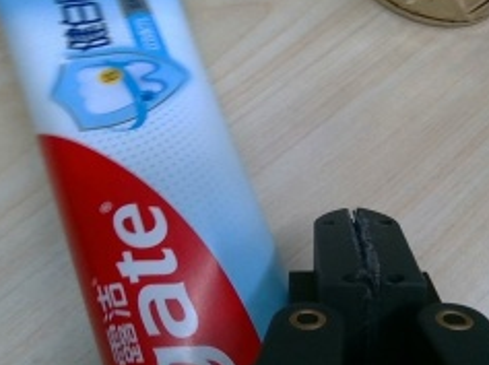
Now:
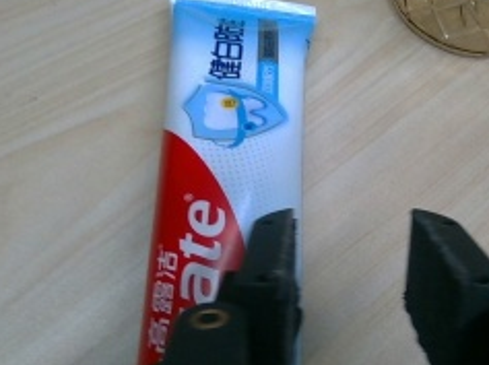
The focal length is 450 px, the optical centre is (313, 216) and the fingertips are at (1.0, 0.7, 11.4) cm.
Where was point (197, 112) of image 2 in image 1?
[72, 99]
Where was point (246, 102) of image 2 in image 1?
[132, 68]
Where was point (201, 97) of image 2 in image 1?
[70, 80]
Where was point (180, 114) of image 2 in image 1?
[51, 108]
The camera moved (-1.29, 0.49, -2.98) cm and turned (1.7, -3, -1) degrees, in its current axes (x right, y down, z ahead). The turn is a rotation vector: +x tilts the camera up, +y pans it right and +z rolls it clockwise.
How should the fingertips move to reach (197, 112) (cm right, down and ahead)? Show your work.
Same point in image 1: (72, 99)
Lens distortion: small
With the camera's turn undone = (72, 99) rotated by (-1.7, 3, 1) degrees = (105, 112)
Shift in x = 105 - 197 = -92 px
Pixels from centre = 105 - 313 = -208 px
Depth = (focal length · move right - pixels from centre · move ahead) / shift = (450 · (-1.29) - (-208) · (-2.98)) / (-92) = (-580.5 - 619.84) / (-92) = -1200.34 / (-92) = 13.0 cm
Right of the camera = (x - centre x) · depth / focal length = (197 - 313) · 13.0 / 450 = -3.4 cm
Down from the camera = (y - centre y) · depth / focal length = (112 - 216) · 13.0 / 450 = -3.0 cm
Offset = (right, down, depth) - fingertips = (-3.4, -3.0, 13.0) - (1.0, 0.7, 11.4) = (-4.4, -3.7, 1.6) cm
Between the fingers? no
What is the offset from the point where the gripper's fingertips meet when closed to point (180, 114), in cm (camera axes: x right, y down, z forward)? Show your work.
Same point in image 1: (51, 108)
Lens distortion: small
With the camera's turn undone = (51, 108) rotated by (-1.7, 3, 1) degrees = (85, 121)
Shift in x = 85 - 180 = -95 px
Pixels from centre = 85 - 313 = -228 px
Depth = (focal length · move right - pixels from centre · move ahead) / shift = (450 · (-1.29) - (-228) · (-2.98)) / (-95) = (-580.5 - 679.44) / (-95) = -1259.94 / (-95) = 13.3 cm
Right of the camera = (x - centre x) · depth / focal length = (180 - 313) · 13.3 / 450 = -3.9 cm
Down from the camera = (y - centre y) · depth / focal length = (114 - 216) · 13.3 / 450 = -3.0 cm
Offset = (right, down, depth) - fingertips = (-3.9, -3.0, 13.3) - (1.0, 0.7, 11.4) = (-4.9, -3.7, 1.9) cm
Between the fingers? no
